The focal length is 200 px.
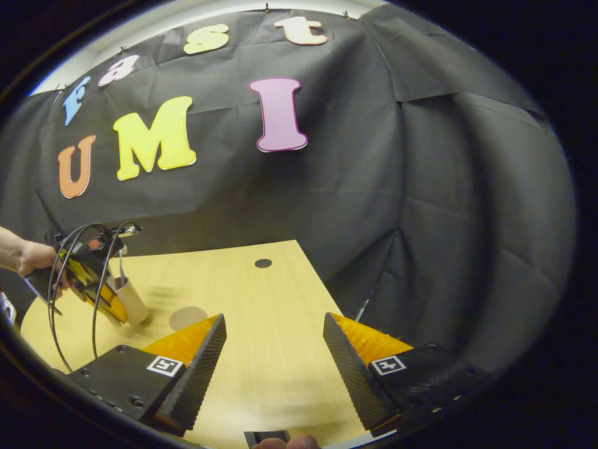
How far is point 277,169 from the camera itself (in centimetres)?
63.7

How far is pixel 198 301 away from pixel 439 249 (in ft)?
2.415

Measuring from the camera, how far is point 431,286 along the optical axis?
0.573 meters

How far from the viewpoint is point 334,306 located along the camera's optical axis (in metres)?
0.407

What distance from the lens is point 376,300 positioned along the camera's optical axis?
2.909ft

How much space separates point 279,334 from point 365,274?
62.3 centimetres

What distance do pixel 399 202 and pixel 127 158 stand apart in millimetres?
1059

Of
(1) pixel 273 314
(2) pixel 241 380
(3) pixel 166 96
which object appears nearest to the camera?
(2) pixel 241 380

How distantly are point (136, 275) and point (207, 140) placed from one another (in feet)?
1.829

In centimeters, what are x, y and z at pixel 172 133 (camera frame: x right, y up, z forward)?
(-42.4, 36.6, 52.8)

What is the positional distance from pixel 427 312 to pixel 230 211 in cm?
84.7

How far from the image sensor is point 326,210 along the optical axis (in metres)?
0.714

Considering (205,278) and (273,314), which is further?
(205,278)

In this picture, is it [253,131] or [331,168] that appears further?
[331,168]

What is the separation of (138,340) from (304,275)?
0.456 meters

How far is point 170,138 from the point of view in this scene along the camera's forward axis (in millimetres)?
532

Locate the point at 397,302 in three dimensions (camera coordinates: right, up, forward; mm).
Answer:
(443, -378, 744)

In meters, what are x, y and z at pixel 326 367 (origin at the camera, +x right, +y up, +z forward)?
(0.054, -0.264, 0.249)

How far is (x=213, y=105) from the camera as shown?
52.6 cm

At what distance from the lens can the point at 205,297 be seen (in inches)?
16.42

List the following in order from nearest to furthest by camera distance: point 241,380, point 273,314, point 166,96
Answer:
point 241,380 < point 273,314 < point 166,96

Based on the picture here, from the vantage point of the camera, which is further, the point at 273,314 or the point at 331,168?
the point at 331,168

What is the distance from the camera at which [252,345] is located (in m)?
0.293
